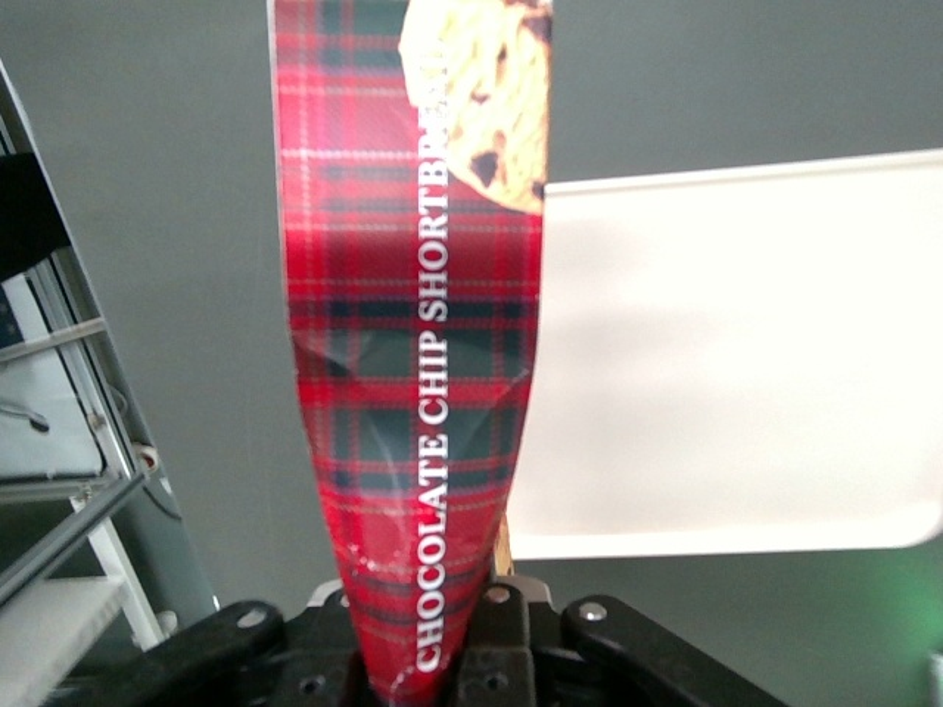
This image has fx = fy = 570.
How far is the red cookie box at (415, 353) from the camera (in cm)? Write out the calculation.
Physical size ≈ 3.1 cm
Edges: (293, 353), (534, 353)
Apparent size = 534 - 293 = 241 px
Distance = focal length * physical size / apparent size = 570 * 3.1 / 241 = 7.3 cm
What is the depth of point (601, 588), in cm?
48.1
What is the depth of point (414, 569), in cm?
7.9
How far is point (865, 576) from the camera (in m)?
0.455
